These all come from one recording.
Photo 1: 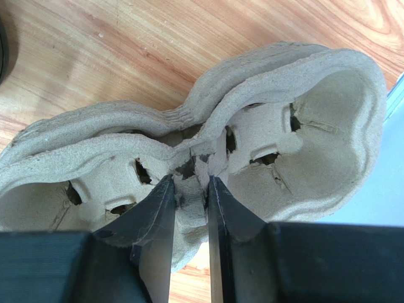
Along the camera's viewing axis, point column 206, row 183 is 14.7 centimetres out.
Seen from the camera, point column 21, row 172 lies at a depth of 12.6 centimetres.
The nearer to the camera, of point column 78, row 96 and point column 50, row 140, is point column 50, row 140.
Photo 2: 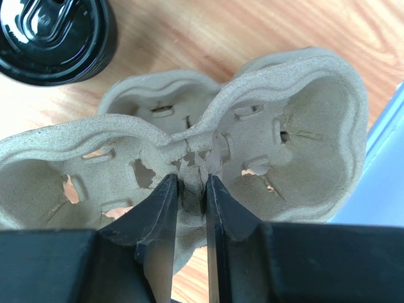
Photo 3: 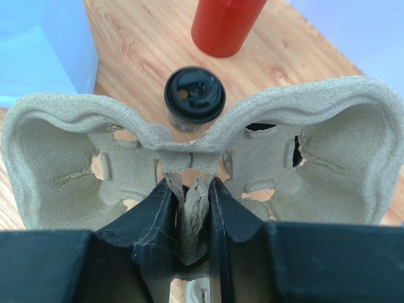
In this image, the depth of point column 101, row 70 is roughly 47.2 centimetres.
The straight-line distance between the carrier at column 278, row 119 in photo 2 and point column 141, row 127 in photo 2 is 10.3 centimetres.
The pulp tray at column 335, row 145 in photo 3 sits 14.4 centimetres from the camera.
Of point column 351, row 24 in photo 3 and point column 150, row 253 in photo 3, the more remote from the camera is point column 351, row 24 in photo 3.
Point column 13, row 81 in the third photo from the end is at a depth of 18.2 centimetres.
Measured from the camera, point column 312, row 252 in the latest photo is 3.3 centimetres away.
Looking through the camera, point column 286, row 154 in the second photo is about 19.5 centimetres away.
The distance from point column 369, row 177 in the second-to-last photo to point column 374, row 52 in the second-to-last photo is 15.2 centimetres.
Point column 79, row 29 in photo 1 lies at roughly 17.8 centimetres from the camera.
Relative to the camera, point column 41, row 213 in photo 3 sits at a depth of 14.2 centimetres.
